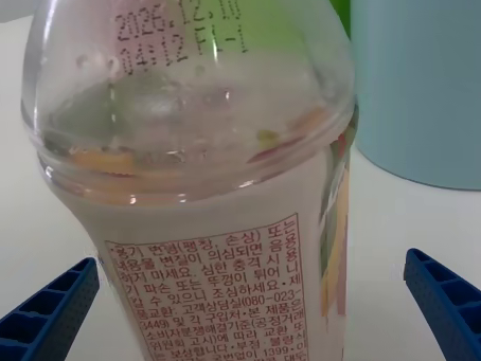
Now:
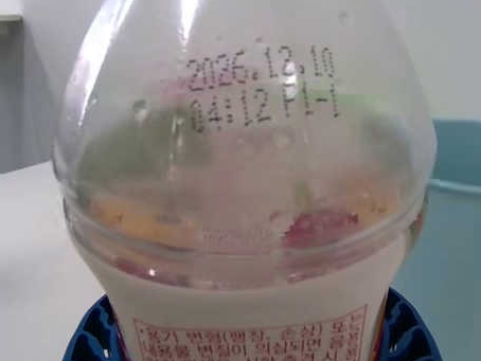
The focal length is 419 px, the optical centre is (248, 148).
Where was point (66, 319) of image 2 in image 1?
out of view
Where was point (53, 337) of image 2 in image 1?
out of view
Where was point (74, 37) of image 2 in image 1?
out of view
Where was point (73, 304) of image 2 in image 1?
out of view
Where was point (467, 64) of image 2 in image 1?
out of view
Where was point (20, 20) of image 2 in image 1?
out of view
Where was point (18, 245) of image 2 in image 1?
out of view
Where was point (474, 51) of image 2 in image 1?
out of view
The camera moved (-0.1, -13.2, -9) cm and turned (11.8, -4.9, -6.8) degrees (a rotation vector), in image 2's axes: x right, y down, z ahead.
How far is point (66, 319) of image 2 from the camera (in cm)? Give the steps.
Match in image 1: out of view, so can't triangulate
Depth by eye ≈ 46.5 cm
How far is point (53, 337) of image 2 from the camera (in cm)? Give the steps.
Match in image 1: out of view, so can't triangulate
Depth by eye ≈ 44.0 cm
